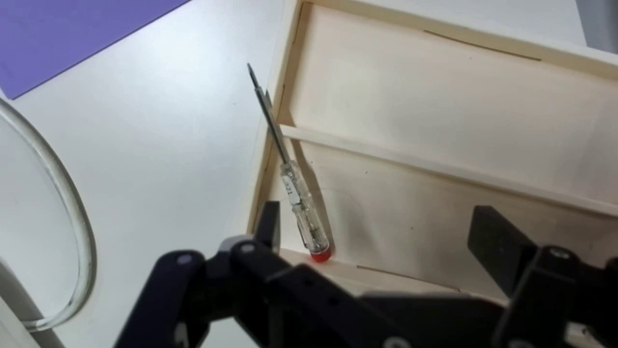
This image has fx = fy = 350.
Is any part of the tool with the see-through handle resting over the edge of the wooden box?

Yes, its metal shaft lies across the edge of the wooden box.

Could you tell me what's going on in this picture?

A shallow, light wooden box with a divider sits on a pale surface, and a screwdriver with a clear handle and a red end leans in it. Black gripper parts reach in from the bottom, while a purple sheet and a curved white cable or tube show at the left.

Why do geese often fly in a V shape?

Flying in a V lets each goose save energy by using the lift from the bird ahead.

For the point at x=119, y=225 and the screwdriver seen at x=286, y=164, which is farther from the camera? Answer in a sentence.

It's the point at x=119, y=225.

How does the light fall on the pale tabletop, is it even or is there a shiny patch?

There's a soft, bright glare patch.

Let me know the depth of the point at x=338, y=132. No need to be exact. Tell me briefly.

10 inches or so.

